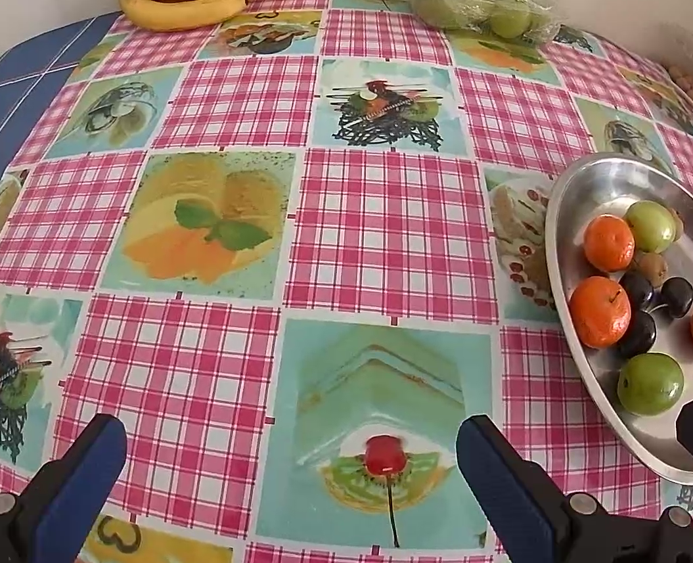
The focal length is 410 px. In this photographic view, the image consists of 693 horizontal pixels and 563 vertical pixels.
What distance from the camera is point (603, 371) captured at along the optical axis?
20.6cm

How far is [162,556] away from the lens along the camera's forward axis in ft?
0.498

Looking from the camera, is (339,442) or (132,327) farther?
(132,327)

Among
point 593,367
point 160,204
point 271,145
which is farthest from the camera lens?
point 271,145

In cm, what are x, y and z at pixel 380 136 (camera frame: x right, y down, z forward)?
(2.7, -10.7, 28.5)

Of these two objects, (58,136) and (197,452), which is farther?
(58,136)

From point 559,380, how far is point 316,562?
0.534 ft

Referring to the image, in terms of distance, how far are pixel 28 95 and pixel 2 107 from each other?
1.84 inches

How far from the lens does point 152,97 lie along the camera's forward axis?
312 mm

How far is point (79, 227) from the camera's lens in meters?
0.246

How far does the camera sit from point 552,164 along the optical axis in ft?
0.928

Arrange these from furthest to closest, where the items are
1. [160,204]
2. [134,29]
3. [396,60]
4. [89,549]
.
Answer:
1. [134,29]
2. [396,60]
3. [160,204]
4. [89,549]

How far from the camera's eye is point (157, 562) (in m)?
0.150

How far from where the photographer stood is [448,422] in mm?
193

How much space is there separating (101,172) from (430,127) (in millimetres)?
261

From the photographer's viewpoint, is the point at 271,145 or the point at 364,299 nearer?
the point at 364,299

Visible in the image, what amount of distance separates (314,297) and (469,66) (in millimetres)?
280

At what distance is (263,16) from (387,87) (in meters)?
0.201

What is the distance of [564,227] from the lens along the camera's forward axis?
23.6 cm

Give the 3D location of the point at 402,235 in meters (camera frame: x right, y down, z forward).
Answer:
(0.035, -0.028, 0.246)

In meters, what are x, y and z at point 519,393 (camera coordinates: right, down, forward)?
(0.096, 0.059, 0.201)

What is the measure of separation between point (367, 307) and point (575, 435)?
14.3 centimetres

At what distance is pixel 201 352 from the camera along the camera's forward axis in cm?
20.6
